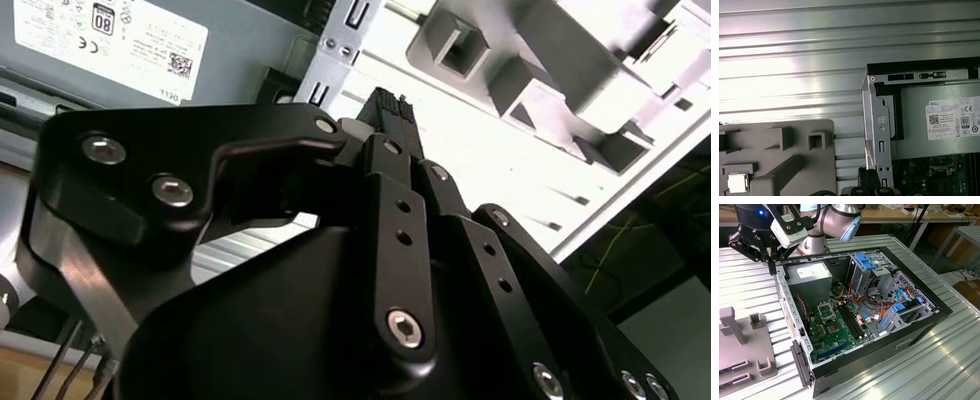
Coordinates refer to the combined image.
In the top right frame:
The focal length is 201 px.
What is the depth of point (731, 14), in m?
0.37
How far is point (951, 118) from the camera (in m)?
0.22
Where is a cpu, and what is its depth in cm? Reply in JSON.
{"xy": [738, 182], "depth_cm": 35.0}
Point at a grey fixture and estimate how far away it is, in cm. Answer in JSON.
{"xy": [794, 140], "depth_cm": 36.7}
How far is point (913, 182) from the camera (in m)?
0.36
